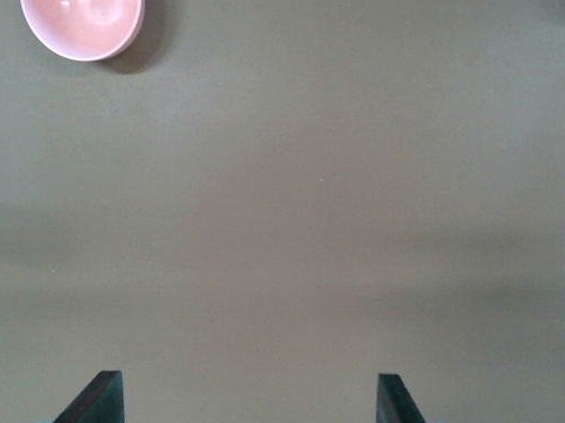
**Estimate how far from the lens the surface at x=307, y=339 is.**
~0.58 m.

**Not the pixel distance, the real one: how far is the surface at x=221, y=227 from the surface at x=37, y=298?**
~0.29 m.

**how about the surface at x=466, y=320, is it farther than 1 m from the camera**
No.

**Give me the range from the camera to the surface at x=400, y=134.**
~0.53 m.

